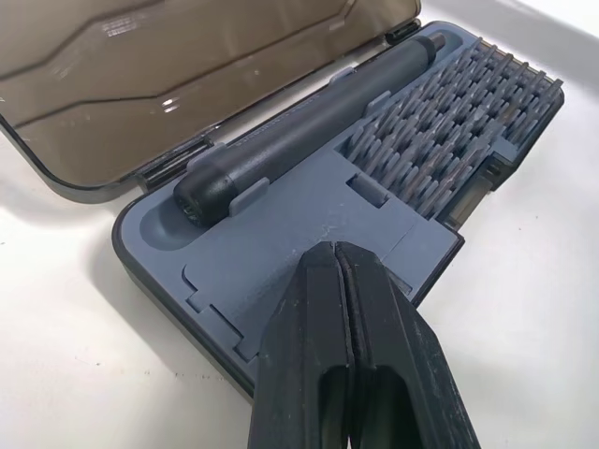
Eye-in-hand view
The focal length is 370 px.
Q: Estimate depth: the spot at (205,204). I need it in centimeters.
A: 10.8 centimetres.
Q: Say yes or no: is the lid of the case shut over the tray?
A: No, the lid is open.
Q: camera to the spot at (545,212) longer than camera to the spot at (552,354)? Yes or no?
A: Yes.
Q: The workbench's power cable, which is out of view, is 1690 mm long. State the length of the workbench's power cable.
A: The workbench's power cable is 1690 mm long.
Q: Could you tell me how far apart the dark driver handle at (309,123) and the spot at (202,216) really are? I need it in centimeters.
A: 5.1 centimetres.
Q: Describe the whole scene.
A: An open case with a translucent brownish lid lies on a white surface, holding a dark driver handle and rows of small bits in a blue-grey tray. The closed-looking dark jaws of a gripper extend over the case from the bottom of the view.
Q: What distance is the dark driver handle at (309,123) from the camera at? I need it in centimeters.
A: 13.1 centimetres.
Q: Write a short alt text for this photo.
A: A dark gripper reaches over an open screwdriver set on a white surface.
